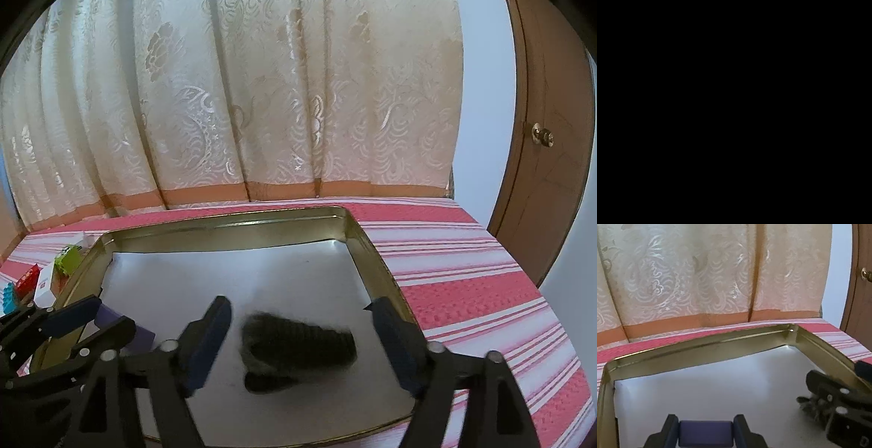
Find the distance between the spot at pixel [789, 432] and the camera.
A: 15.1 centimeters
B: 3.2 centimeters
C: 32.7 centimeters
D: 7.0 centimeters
A
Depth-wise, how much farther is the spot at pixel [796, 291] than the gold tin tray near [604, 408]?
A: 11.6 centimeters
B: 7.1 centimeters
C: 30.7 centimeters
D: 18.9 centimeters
C
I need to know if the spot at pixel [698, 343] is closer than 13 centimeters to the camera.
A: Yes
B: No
B
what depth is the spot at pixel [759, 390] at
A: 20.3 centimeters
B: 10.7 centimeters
A
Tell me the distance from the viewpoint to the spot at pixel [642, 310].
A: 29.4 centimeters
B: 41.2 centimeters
A
